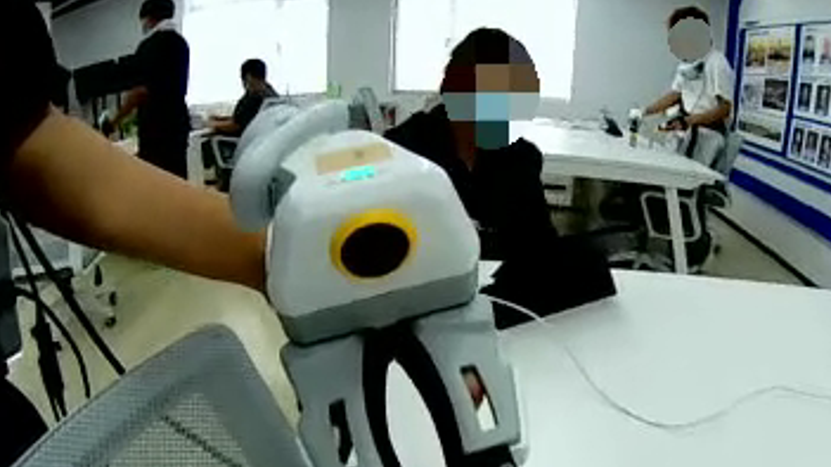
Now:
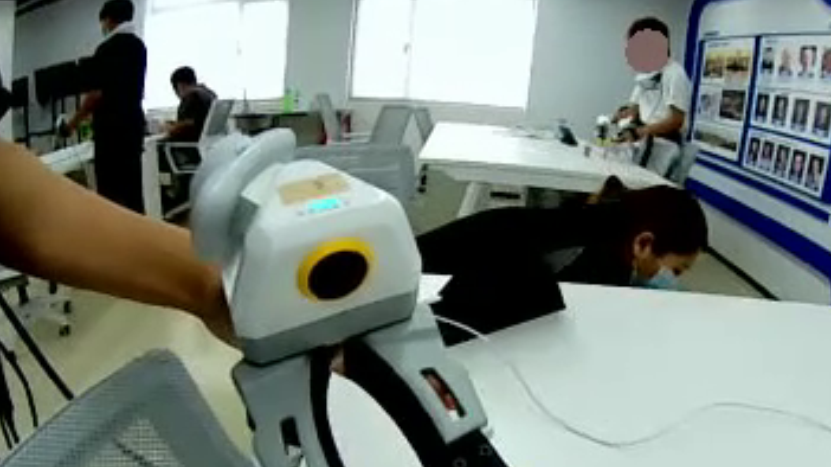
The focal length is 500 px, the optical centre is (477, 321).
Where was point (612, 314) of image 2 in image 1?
[664, 300]
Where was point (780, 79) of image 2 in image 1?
[821, 68]
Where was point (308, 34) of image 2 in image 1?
[349, 29]
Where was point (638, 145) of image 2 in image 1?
[683, 135]
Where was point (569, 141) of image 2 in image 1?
[614, 131]
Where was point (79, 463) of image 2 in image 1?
[130, 434]
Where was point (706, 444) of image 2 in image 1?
[759, 429]
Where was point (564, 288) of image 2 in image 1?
[615, 274]
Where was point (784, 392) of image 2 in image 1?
out of view
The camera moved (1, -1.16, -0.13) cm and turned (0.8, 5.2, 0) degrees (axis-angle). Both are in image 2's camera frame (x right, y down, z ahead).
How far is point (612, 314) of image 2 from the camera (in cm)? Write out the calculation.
Match in image 1: (664, 300)
Lens distortion: too large to triangulate
Depth ≈ 75.7 cm
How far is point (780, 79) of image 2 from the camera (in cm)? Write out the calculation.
Match in image 1: (821, 68)
Lens distortion: too large to triangulate
Depth ≈ 268.8 cm
